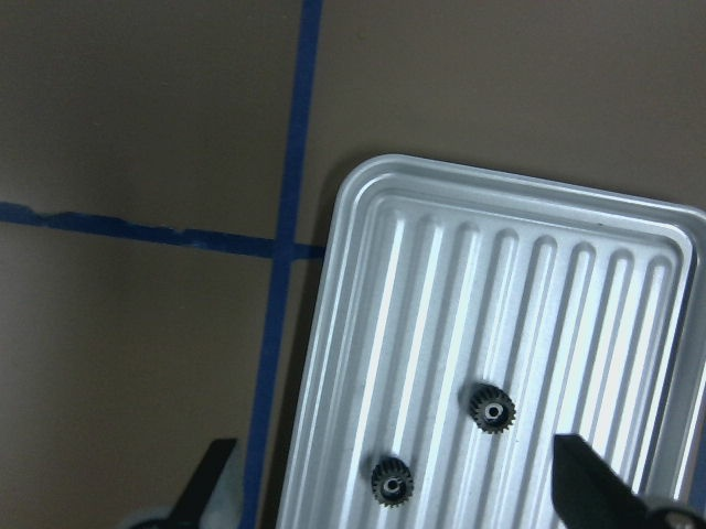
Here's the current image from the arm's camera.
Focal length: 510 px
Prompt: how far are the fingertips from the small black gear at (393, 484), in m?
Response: 0.121

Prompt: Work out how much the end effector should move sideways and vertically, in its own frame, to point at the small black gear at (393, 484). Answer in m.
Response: right by 0.007, down by 0.067

